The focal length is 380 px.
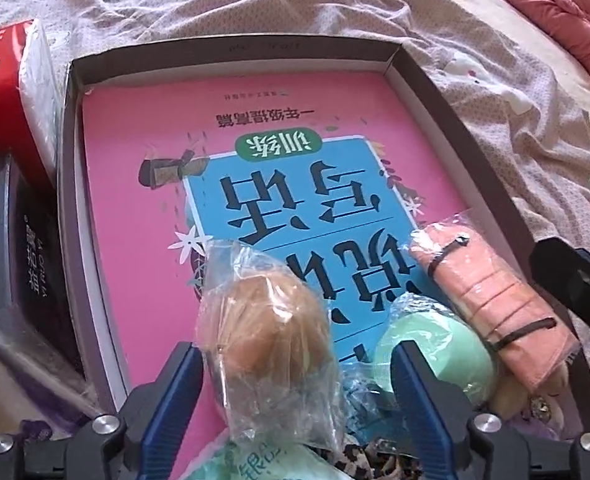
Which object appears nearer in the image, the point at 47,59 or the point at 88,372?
the point at 88,372

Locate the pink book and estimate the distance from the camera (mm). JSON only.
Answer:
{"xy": [242, 164], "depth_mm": 197}

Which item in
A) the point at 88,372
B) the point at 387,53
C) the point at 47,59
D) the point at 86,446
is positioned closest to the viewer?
the point at 86,446

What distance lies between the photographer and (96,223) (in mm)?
160

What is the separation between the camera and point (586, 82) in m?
0.461

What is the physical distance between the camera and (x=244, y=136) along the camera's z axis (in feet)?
0.673

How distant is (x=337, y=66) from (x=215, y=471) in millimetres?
249

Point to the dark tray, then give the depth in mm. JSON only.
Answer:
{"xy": [459, 151], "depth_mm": 229}

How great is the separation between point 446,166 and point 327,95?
9.2 cm

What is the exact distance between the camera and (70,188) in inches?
5.61

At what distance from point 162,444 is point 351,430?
86 millimetres

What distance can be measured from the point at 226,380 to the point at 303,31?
27.0 centimetres

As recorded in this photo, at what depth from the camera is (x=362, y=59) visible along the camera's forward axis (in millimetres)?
251

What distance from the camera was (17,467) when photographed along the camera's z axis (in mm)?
53

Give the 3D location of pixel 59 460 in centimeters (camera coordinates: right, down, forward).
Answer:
(-5.2, 4.8, 6.2)

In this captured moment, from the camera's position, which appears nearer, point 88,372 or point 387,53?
point 88,372

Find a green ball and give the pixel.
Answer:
[434, 362]

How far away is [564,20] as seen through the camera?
1.567 ft

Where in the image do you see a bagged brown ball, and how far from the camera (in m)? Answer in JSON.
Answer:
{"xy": [270, 331], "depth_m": 0.107}

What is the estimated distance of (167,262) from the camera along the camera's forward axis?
0.163 m

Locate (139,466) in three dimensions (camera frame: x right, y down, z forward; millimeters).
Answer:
(-32, 46, 64)
